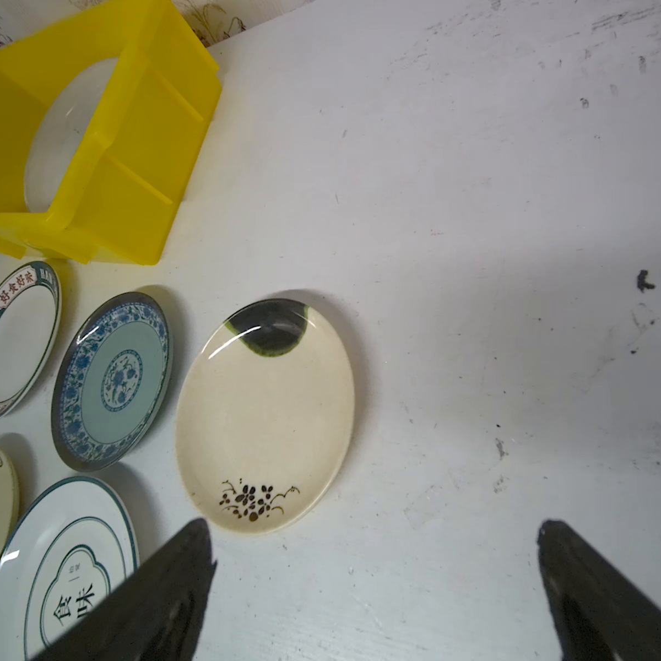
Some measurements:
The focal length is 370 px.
If this image were displayed normally, would the part of the yellow bin at (109, 216) show up on the right or left half? -> left
Suppose a robot must pull the yellow bin at (109, 216), not push it, so it lines up with the image centre. Which side of the yellow bin at (109, 216) should the gripper hold, left or right? -> right
